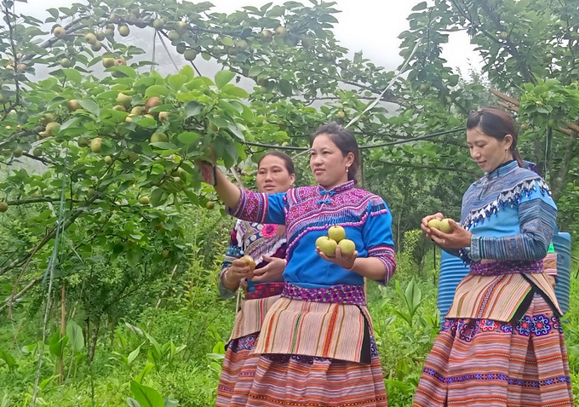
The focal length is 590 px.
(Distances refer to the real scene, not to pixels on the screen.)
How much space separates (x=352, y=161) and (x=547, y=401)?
0.91 metres

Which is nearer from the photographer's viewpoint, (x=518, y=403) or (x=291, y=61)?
(x=518, y=403)

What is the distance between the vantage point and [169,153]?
61.2 inches

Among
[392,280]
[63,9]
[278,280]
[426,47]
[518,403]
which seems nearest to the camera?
[518,403]

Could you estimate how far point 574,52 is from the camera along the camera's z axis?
3910 mm

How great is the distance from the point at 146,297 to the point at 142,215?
8.56 ft

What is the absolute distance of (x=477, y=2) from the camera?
3.64 m

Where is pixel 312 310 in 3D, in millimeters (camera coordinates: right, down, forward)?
(69, 314, 1746)

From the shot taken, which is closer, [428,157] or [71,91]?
[71,91]

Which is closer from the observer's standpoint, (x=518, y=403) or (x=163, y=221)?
(x=518, y=403)

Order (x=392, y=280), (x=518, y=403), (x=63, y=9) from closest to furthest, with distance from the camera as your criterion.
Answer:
(x=518, y=403)
(x=63, y=9)
(x=392, y=280)

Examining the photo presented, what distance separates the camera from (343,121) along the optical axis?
11.6ft

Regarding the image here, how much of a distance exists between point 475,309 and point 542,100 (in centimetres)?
167

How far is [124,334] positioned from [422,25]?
333 cm

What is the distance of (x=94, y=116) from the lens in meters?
1.61

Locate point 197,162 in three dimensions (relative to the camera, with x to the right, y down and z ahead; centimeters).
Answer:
(-25, -11, 164)

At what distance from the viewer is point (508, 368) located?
1.71 metres

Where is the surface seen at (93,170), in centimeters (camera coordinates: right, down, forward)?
(-72, -12, 219)

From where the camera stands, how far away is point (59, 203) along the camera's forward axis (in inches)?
95.0

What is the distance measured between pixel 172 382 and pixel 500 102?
2531 millimetres

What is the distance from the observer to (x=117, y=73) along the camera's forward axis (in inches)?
81.0

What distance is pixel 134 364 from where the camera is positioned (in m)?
3.65

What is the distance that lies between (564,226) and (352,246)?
686cm
